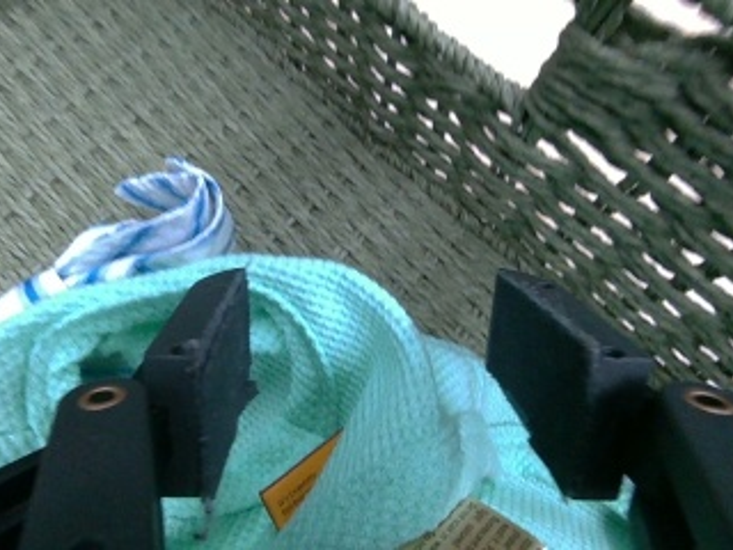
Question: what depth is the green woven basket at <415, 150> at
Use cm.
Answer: 18.2

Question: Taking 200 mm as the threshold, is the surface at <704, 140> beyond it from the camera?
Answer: nope

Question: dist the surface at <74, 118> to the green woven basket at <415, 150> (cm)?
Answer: 13.6

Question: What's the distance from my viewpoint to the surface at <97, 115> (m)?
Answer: 0.191

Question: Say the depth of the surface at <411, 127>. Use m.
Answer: 0.173

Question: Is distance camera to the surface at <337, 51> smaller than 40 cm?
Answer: yep

